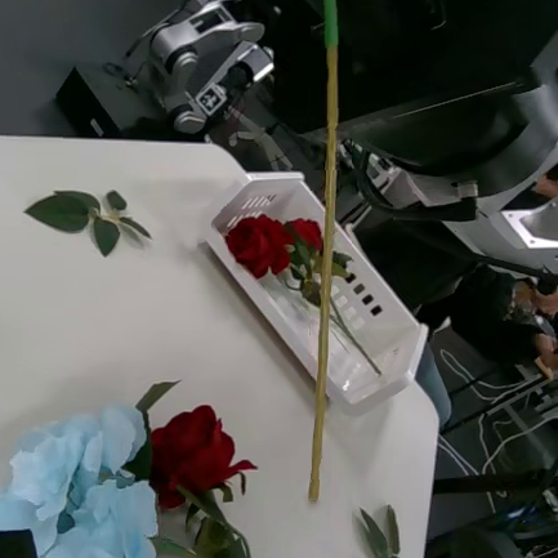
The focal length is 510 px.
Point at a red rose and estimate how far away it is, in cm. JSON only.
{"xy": [196, 452], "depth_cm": 41.2}
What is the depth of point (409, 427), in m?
0.881
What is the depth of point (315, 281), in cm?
79.0
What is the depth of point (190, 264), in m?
0.692
